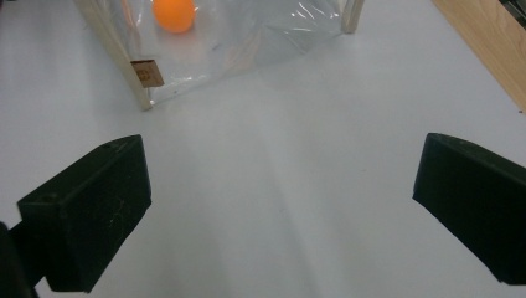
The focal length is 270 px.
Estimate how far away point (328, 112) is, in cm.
25.4
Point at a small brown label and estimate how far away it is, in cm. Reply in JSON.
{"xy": [144, 72], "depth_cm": 21.2}
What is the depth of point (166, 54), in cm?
27.4
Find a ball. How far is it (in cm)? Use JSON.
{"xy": [174, 14], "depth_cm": 26.4}
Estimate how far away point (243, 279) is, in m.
0.205
